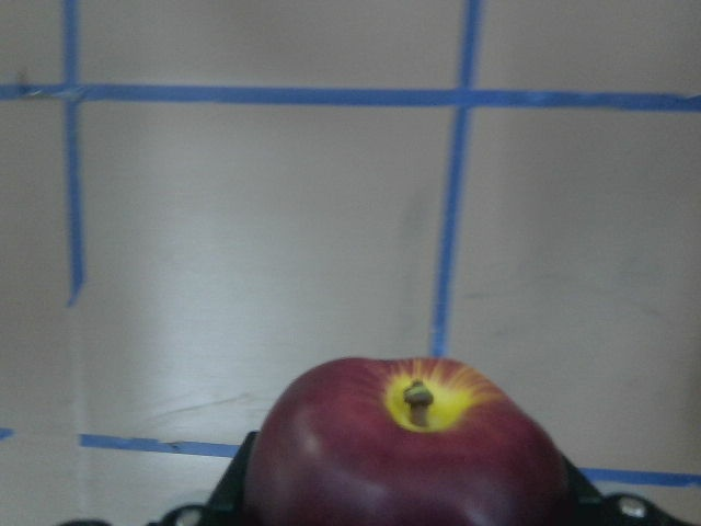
(1) How far back from the lens is point (382, 477) in millimeters? Reply in plain English.
Solution: Point (382, 477) sits about 111 millimetres away.
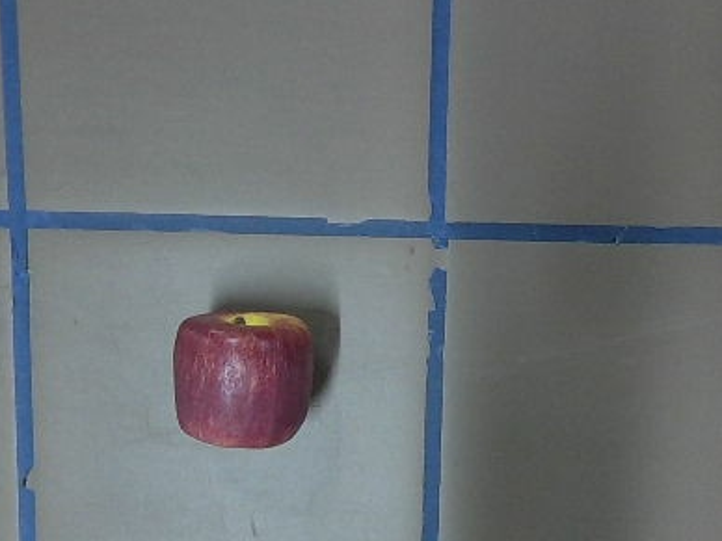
(2) How far back from the lens is point (510, 430) in millimeters? Reply in plain English.
Solution: Point (510, 430) sits about 497 millimetres away.
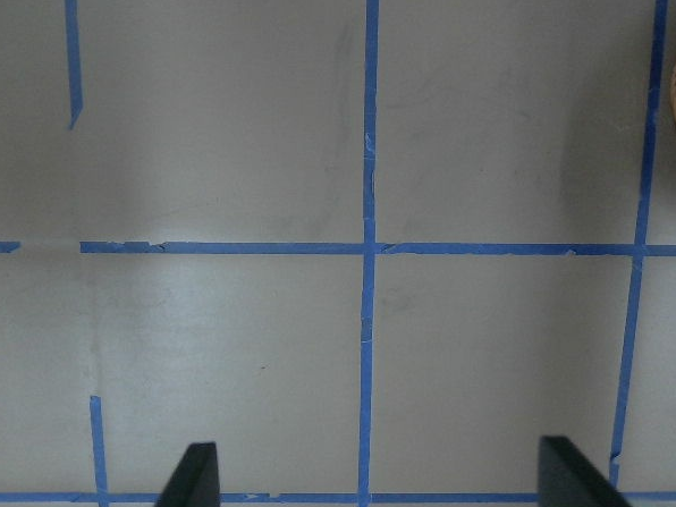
(3) How far back from the lens is point (492, 43) in millimeters? Reply in plain English.
Solution: Point (492, 43) sits about 433 millimetres away.
